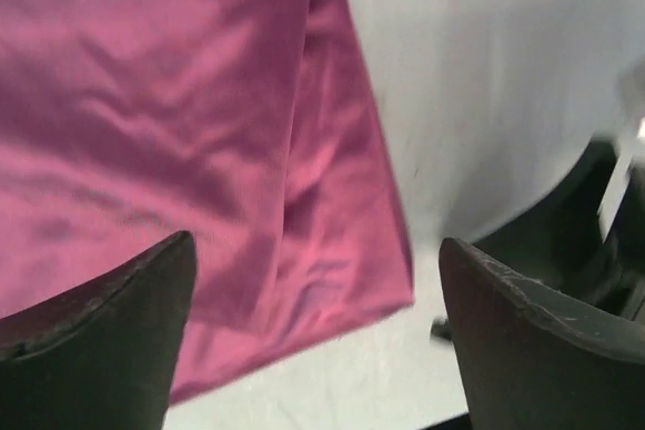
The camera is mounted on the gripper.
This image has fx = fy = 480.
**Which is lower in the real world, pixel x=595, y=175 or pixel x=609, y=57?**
pixel x=609, y=57

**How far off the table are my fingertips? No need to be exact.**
118 mm

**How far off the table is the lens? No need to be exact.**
245 mm

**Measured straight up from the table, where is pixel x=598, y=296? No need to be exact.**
118 mm

